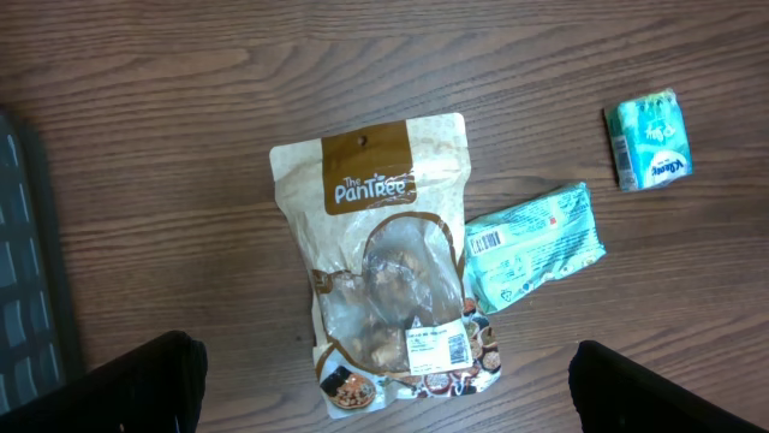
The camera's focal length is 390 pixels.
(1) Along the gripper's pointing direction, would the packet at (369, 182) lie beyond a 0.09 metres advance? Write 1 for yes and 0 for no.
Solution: 1
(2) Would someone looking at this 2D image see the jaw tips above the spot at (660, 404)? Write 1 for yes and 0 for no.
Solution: 1
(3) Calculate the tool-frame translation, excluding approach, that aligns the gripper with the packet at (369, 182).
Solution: left by 1.2 centimetres / down by 3.2 centimetres
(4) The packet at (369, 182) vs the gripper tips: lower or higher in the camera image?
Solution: higher
